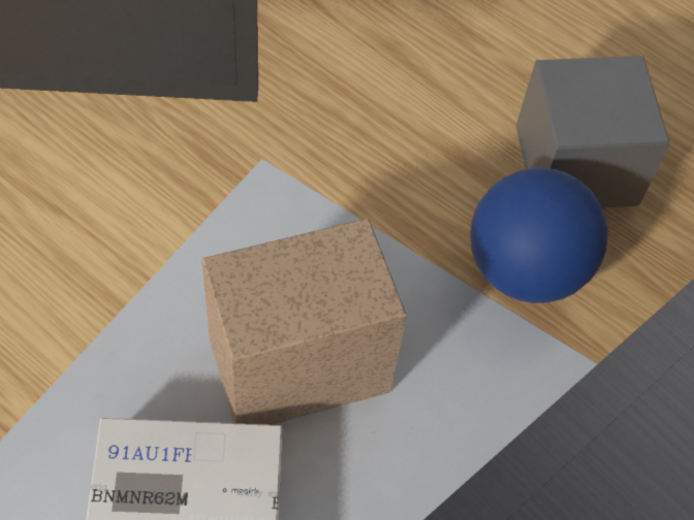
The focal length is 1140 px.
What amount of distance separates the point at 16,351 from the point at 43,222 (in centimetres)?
7.5

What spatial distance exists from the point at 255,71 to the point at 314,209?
5.37 inches

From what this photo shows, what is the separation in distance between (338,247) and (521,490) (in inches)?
11.07

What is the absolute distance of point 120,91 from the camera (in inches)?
19.46

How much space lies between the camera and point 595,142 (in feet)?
1.858

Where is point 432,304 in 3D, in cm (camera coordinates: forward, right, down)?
(57.9, 4.3, 2.3)

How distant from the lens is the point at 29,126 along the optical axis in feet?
2.042

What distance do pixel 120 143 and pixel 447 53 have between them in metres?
0.196

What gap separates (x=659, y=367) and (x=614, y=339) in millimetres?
342

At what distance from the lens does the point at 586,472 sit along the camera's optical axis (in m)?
0.228

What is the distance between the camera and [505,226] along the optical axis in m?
0.538

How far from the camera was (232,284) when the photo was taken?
0.486m

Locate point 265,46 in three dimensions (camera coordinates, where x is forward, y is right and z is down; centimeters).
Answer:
(66.1, -4.7, -12.3)

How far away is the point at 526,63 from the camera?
66.6cm

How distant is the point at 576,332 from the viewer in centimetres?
57.6

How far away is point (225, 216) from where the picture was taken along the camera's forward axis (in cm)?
60.0

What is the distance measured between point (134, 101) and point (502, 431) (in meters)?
0.272

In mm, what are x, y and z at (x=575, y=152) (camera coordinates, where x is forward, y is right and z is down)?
(568, 113, -53)
